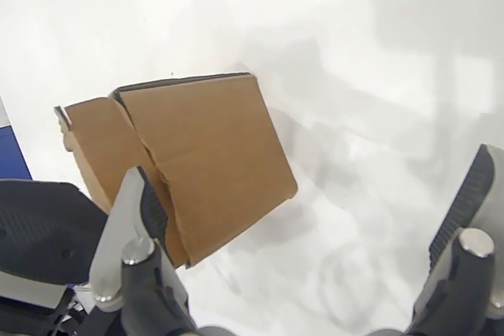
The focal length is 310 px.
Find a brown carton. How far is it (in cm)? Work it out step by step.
Position in the image: (209, 159)
Edge pixels: (148, 82), (214, 251)
Apparent size = sqrt((214 - 148)^2 + (251 - 82)^2) = 181 px
Physical size: about 8.1 cm
Depth = focal length * physical size / apparent size = 310 * 8.1 / 181 = 13.9 cm
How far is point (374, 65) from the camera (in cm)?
14.4
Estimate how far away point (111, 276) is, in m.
0.079
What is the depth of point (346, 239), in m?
0.183
